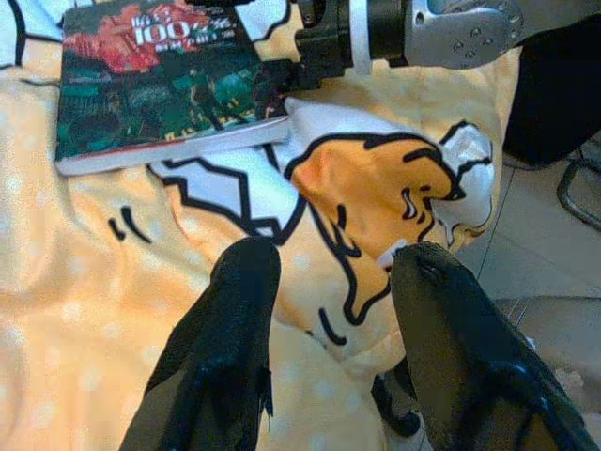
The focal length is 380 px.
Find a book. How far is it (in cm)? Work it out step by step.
Pixel: (165, 80)
Endpoints: (60, 93), (261, 62)
Size in pixels = √((261 - 60)² + (93 - 62)²) = 203 px
True size ≈ 13.6 cm
Depth = focal length · true size / size in pixels = 380 · 13.6 / 203 = 25.5 cm
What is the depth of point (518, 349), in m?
0.06
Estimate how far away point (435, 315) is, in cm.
7.3
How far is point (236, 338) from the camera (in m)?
0.06
